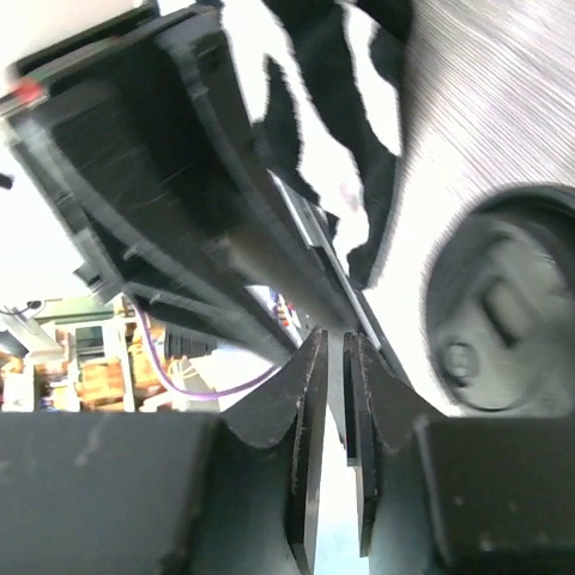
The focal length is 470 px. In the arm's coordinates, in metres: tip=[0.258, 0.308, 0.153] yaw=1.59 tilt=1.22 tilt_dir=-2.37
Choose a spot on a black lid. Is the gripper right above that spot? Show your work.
Black lid: pixel (548, 318)
Going straight down, the gripper lands at: (442, 330)
Gap right in the image ≈ 0.045 m
Gap up in the image ≈ 0.012 m
Image right, in the arm's axes = (cos(yaw), sin(yaw)) = (cos(1.59), sin(1.59)) = (-0.019, 1.000)
Image up, in the arm's axes = (-sin(yaw), cos(yaw)) = (-1.000, -0.019)
Move = gap right · image right + gap up · image up = 0.045 · (-0.019, 1.000) + 0.012 · (-1.000, -0.019) = (-0.013, 0.045) m
Target = tip + move = (0.258, 0.308) + (-0.013, 0.045) = (0.245, 0.353) m
Length of the move = √((-0.013)² + 0.045²) = 0.047 m
Lined up (within 0.02 m)? 0.047 ≥ 0.02, so no
